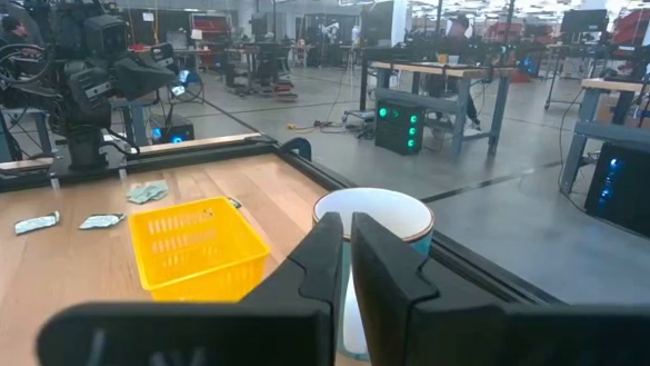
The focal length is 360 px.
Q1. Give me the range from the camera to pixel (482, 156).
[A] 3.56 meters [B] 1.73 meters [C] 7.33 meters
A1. A

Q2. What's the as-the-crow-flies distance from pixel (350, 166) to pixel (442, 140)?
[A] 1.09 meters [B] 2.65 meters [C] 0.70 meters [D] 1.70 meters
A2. A

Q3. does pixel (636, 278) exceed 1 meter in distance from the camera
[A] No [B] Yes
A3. B

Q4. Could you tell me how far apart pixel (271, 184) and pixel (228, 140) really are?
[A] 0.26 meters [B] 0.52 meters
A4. A

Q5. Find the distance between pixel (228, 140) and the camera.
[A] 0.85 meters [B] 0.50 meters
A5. A

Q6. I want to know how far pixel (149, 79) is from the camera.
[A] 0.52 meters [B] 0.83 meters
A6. A

